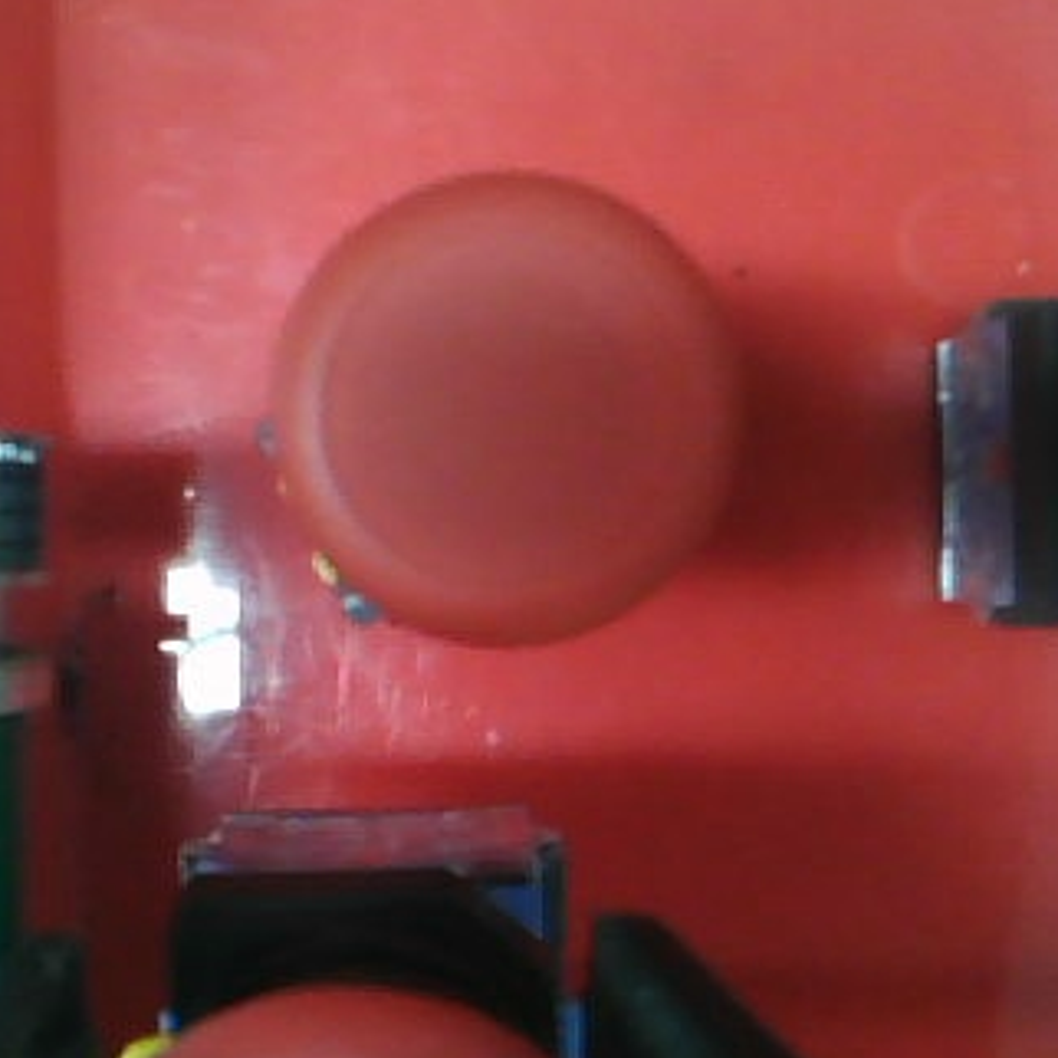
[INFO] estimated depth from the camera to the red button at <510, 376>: 12.8 centimetres.
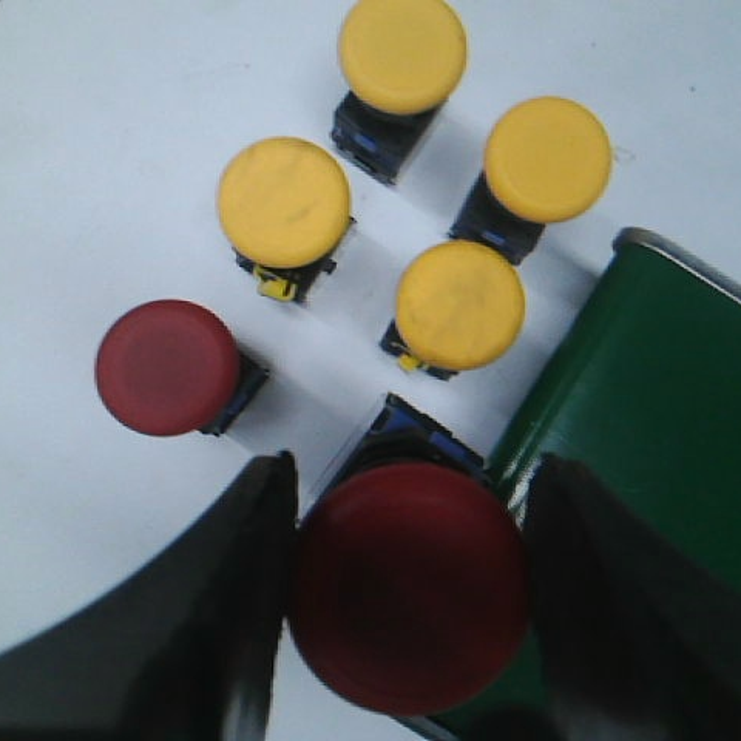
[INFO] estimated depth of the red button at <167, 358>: 20.9 centimetres.
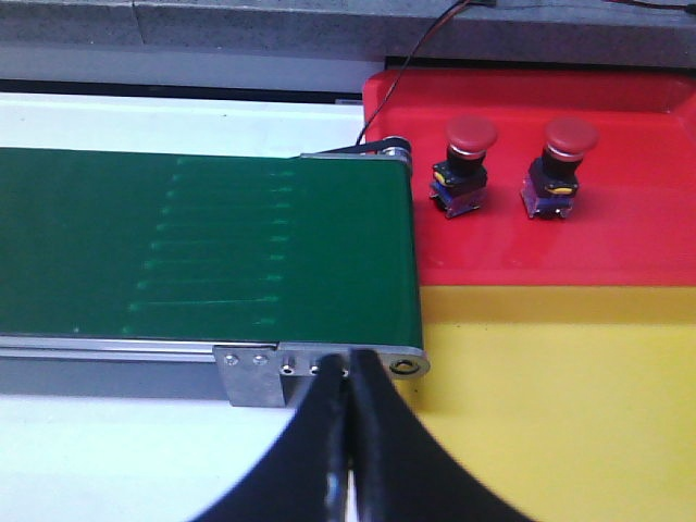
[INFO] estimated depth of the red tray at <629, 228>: 42.6 centimetres.
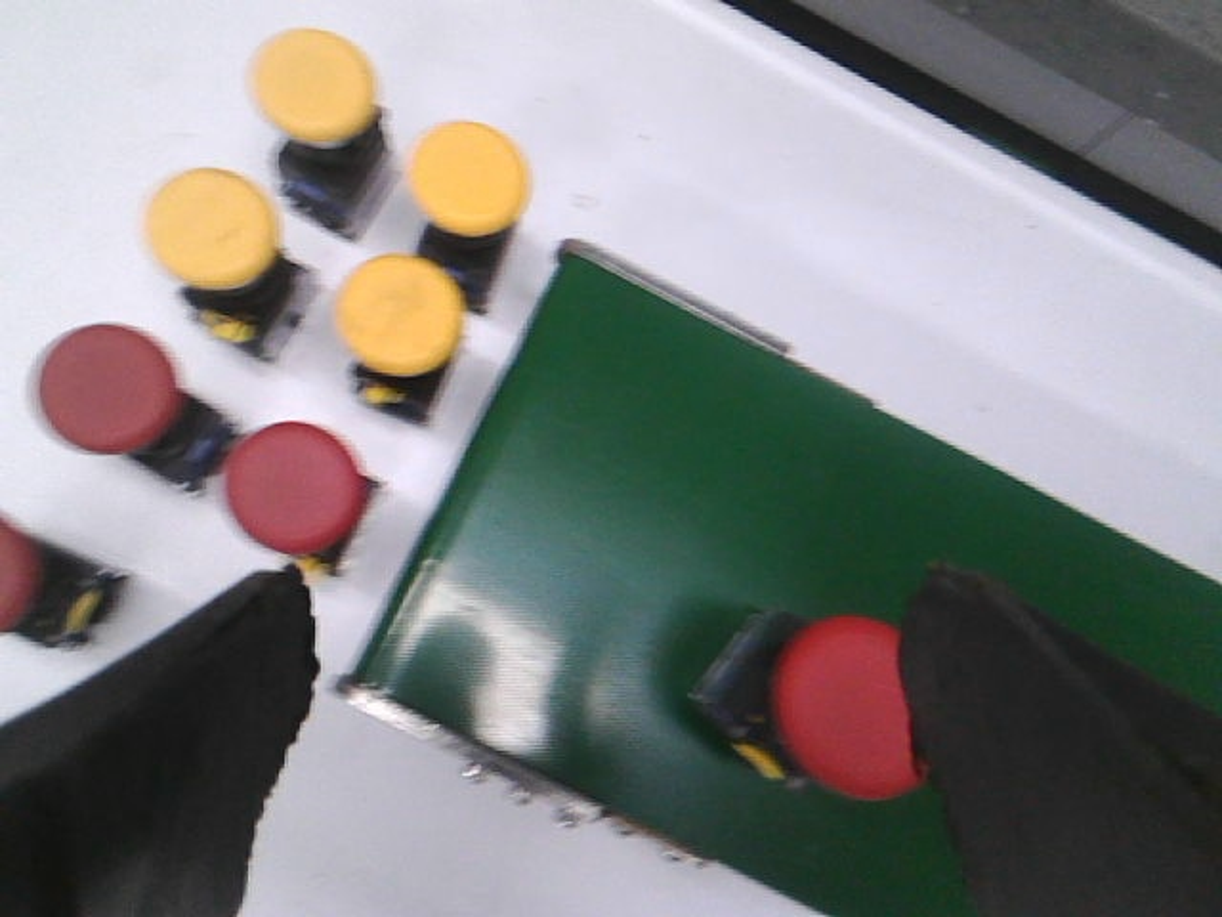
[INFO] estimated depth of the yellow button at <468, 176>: 29.5 centimetres.
